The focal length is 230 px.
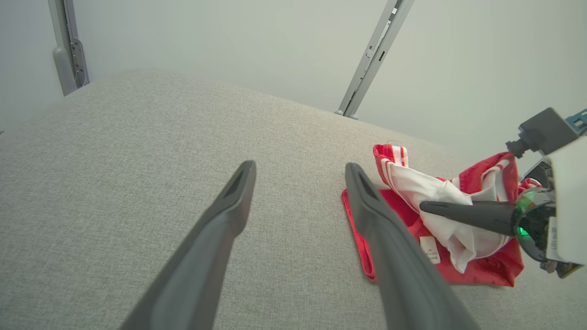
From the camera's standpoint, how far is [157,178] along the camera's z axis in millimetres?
240

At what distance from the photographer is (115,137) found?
26.9 centimetres

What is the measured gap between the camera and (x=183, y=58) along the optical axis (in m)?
0.790

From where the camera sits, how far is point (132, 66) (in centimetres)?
79.8

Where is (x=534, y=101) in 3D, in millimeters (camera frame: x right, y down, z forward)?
(1017, -234, 888)

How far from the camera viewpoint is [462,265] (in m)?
0.234

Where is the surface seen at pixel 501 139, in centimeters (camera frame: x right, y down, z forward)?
(95.9, -8.2, 99.2)

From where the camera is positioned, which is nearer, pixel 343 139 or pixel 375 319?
pixel 375 319

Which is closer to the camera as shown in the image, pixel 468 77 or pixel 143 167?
pixel 143 167

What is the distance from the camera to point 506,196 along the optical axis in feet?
0.698

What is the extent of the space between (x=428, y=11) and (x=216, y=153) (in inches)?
33.32

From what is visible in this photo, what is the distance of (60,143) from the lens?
24.0 cm

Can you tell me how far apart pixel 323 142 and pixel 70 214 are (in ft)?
1.090

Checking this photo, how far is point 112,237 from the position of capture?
18.7cm

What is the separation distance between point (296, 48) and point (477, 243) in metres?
0.756

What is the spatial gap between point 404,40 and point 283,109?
60.7cm
